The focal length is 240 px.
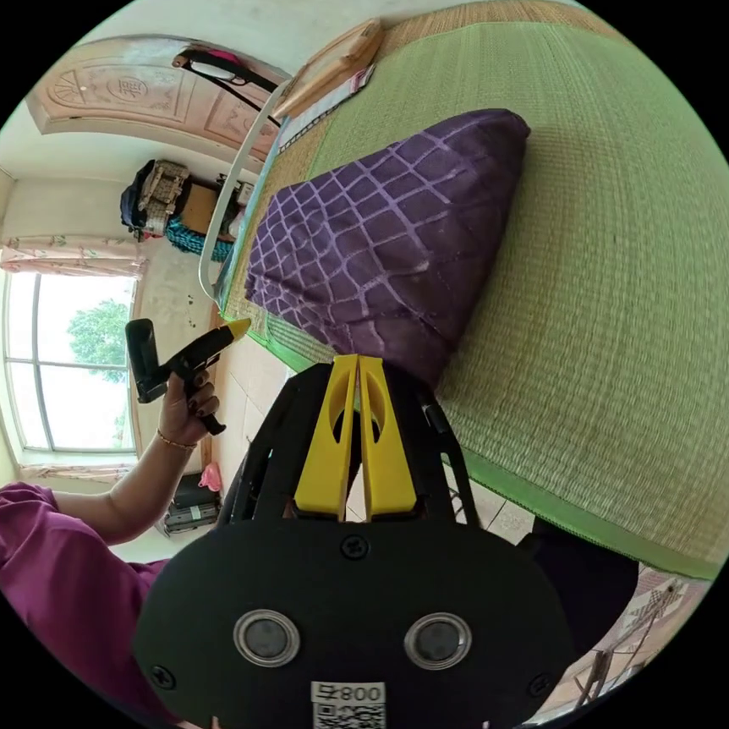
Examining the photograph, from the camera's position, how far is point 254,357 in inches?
88.19

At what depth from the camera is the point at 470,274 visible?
0.18 metres

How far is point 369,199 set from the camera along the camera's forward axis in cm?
23.7

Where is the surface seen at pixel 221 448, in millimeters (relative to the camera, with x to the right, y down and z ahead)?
(-2099, 1236, 2999)

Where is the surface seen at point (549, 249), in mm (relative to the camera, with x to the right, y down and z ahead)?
(175, -108, 170)

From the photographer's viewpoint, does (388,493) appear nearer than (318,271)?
Yes

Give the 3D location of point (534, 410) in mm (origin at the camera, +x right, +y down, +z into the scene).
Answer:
(146, 39, 173)

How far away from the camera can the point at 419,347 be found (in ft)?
0.66

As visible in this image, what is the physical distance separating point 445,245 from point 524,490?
0.22m

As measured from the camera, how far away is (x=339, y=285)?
0.26 meters

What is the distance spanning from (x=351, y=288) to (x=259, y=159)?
7.695 feet

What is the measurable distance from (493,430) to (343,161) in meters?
0.53

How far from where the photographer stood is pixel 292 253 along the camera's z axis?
0.34m

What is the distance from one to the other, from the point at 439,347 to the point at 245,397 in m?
2.60

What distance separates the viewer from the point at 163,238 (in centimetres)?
207.3

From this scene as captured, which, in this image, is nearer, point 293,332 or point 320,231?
point 320,231

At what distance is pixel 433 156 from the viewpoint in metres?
0.18

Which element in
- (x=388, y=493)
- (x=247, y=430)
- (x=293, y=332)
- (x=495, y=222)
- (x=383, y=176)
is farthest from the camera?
(x=247, y=430)

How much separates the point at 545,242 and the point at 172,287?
141.72 inches

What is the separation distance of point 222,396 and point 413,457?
3.51 meters

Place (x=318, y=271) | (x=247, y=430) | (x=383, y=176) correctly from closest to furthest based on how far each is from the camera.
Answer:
(x=383, y=176) < (x=318, y=271) < (x=247, y=430)

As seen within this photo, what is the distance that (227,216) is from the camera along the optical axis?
186.2cm

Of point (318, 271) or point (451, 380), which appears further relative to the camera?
point (318, 271)
